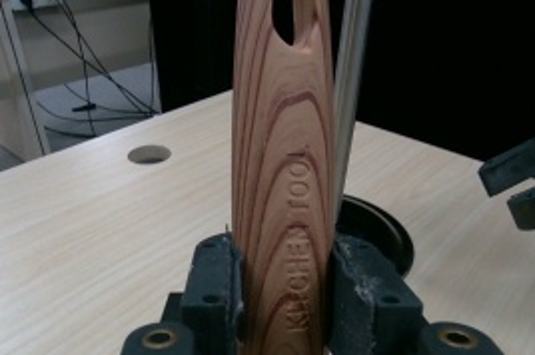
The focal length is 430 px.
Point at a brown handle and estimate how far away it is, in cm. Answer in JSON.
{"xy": [284, 130], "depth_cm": 8.2}
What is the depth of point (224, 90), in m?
1.412
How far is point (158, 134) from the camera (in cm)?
53.0
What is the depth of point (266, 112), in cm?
8.2
